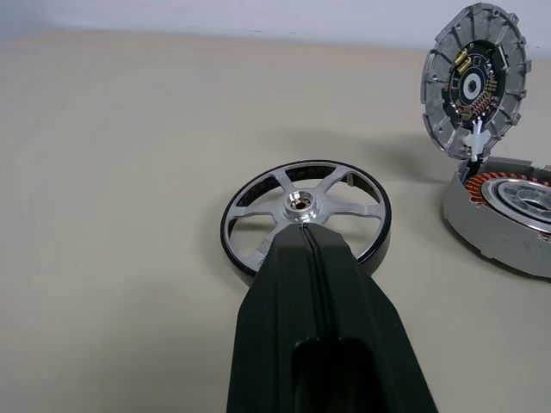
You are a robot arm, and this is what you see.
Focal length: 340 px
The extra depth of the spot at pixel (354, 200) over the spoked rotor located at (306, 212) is six centimetres.
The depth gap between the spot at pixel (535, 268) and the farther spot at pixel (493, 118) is six centimetres.
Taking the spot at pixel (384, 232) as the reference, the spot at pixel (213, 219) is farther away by five centimetres.
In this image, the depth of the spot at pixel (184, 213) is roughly twenty centimetres.
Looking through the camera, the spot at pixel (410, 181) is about twenty-four centimetres away.
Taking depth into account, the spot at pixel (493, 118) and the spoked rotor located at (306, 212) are sixteen centimetres apart.
